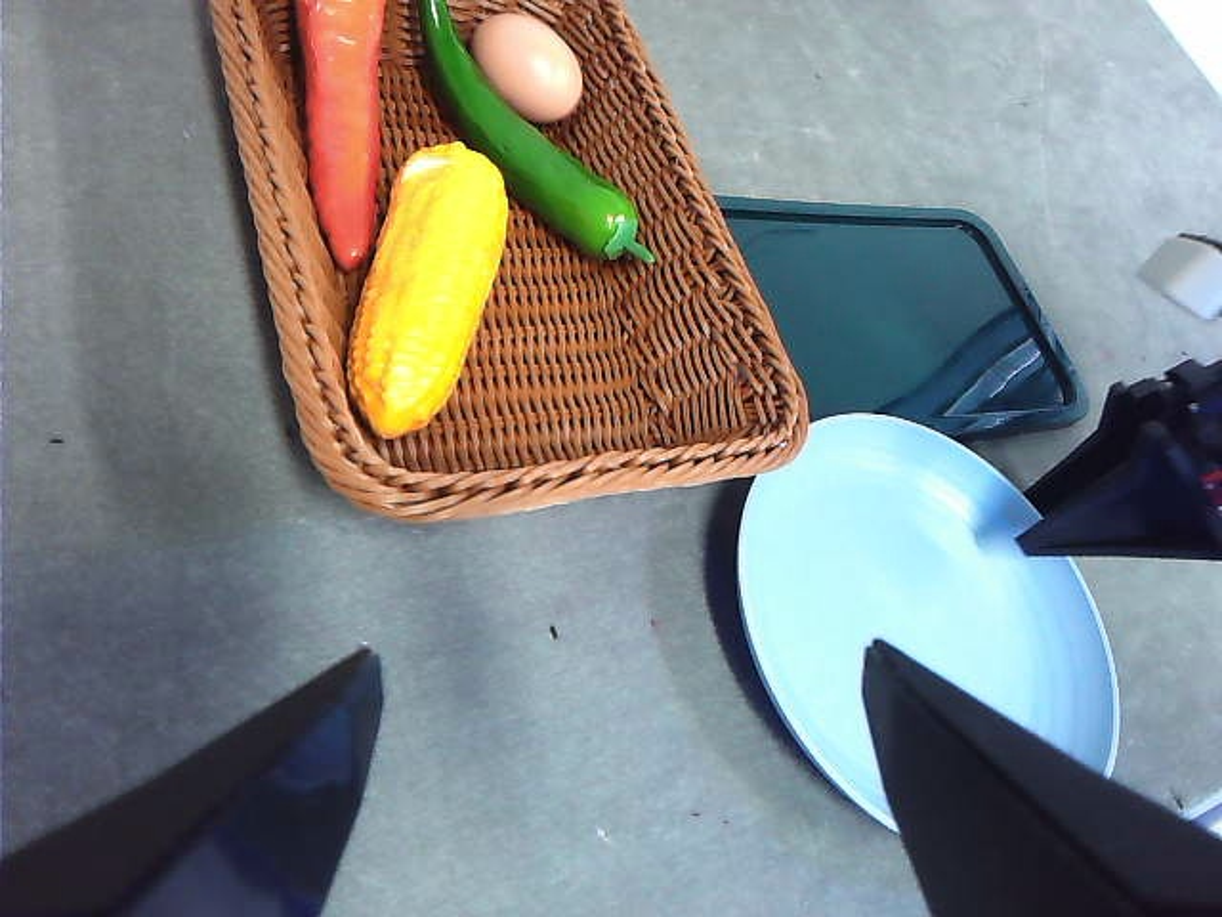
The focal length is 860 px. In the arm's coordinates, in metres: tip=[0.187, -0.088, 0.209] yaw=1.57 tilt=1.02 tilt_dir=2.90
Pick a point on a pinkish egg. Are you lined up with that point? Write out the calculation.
Pinkish egg: pixel (526, 63)
Spot straight below the gripper: (405, 894)
Offset right in the picture ≈ -0.004 m
Offset up in the picture ≈ 0.350 m
Picture right, in the arm's axes = (cos(yaw), sin(yaw)) = (cos(1.57), sin(1.57)) = (0.001, 1.000)
Picture up, in the arm's axes = (-sin(yaw), cos(yaw)) = (-1.000, 0.001)
Move = offset right * picture right + offset up * picture up = -0.004 * (0.001, 1.000) + 0.350 * (-1.000, 0.001) = (-0.350, -0.004) m
New position = tip + move = (0.187, -0.088) + (-0.350, -0.004) = (-0.163, -0.092) m
Distance to move = sqrt((-0.350)^2 + (-0.004)^2) = 0.350 m
Lined up (within 0.02 m)? 0.350 >= 0.02, so no
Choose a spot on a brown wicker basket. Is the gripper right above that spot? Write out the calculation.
Brown wicker basket: pixel (552, 488)
Spot straight below the gripper: (405, 894)
Offset right in the picture ≈ 0.021 m
Offset up in the picture ≈ 0.114 m
Picture right, in the arm's axes = (cos(yaw), sin(yaw)) = (cos(1.57), sin(1.57)) = (0.001, 1.000)
Picture up, in the arm's axes = (-sin(yaw), cos(yaw)) = (-1.000, 0.001)
Move = offset right * picture right + offset up * picture up = 0.021 * (0.001, 1.000) + 0.114 * (-1.000, 0.001) = (-0.114, 0.021) m
New position = tip + move = (0.187, -0.088) + (-0.114, 0.021) = (0.073, -0.067) m
Distance to move = sqrt((-0.114)^2 + 0.021^2) = 0.116 m
Lined up (within 0.02 m)? 0.116 >= 0.02, so no
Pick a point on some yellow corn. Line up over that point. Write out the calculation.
Yellow corn: pixel (430, 287)
Spot straight below the gripper: (405, 894)
Offset right in the picture ≈ -0.030 m, after correcting for the viewing angle (in raw pixels, the point is right of the landing spot)
Offset up in the picture ≈ 0.187 m
Picture right, in the arm's axes = (cos(yaw), sin(yaw)) = (cos(1.57), sin(1.57)) = (0.001, 1.000)
Picture up, in the arm's axes = (-sin(yaw), cos(yaw)) = (-1.000, 0.001)
Move = offset right * picture right + offset up * picture up = -0.030 * (0.001, 1.000) + 0.187 * (-1.000, 0.001) = (-0.187, -0.030) m
New position = tip + move = (0.187, -0.088) + (-0.187, -0.030) = (0.000, -0.118) m
Distance to move = sqrt((-0.187)^2 + (-0.030)^2) = 0.189 m
Lined up to begin with (within 0.02 m)? 0.189 >= 0.02, so no
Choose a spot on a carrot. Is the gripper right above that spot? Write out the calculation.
Carrot: pixel (344, 113)
Spot straight below the gripper: (405, 894)
Offset right in the picture ≈ -0.074 m
Offset up in the picture ≈ 0.271 m
Picture right, in the arm's axes = (cos(yaw), sin(yaw)) = (cos(1.57), sin(1.57)) = (0.001, 1.000)
Picture up, in the arm's axes = (-sin(yaw), cos(yaw)) = (-1.000, 0.001)
Move = offset right * picture right + offset up * picture up = -0.074 * (0.001, 1.000) + 0.271 * (-1.000, 0.001) = (-0.271, -0.074) m
New position = tip + move = (0.187, -0.088) + (-0.271, -0.074) = (-0.084, -0.162) m
Distance to move = sqrt((-0.271)^2 + (-0.074)^2) = 0.281 m
Lined up (within 0.02 m)? 0.281 >= 0.02, so no
